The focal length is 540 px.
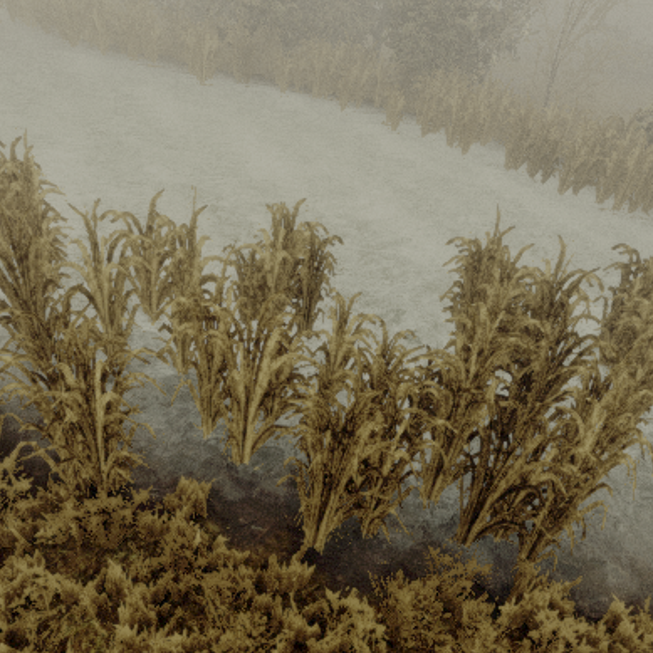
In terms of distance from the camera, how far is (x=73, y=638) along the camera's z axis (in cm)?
386

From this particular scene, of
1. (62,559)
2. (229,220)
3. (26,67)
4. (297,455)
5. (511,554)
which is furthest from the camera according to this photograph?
(26,67)

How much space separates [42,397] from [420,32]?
20460mm

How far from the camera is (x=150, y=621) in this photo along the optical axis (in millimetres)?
3954

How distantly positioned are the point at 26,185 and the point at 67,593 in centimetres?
567

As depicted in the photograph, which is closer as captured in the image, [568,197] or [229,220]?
[229,220]

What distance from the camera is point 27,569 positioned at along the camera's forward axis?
3.89 metres

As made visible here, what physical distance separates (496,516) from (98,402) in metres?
3.74

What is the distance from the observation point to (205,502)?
4963 mm

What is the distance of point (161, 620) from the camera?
4.05 meters

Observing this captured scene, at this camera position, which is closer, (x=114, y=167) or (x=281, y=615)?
(x=281, y=615)

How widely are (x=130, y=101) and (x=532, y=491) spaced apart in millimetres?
16769

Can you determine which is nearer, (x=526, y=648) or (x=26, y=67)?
(x=526, y=648)

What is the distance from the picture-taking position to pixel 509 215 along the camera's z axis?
1353cm

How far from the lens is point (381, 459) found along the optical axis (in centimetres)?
453

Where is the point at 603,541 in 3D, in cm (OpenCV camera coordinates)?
(288, 224, 533)

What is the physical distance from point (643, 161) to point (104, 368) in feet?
48.0

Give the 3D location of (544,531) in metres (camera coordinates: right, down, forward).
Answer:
(1.88, 1.77, 4.44)

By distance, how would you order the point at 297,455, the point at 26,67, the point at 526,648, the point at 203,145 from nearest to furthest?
1. the point at 526,648
2. the point at 297,455
3. the point at 203,145
4. the point at 26,67

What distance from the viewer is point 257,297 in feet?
24.5

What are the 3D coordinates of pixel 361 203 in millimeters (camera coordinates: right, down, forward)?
(838, -2806, 12768)

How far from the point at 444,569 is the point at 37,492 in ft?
11.5

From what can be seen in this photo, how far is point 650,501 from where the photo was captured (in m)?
5.94
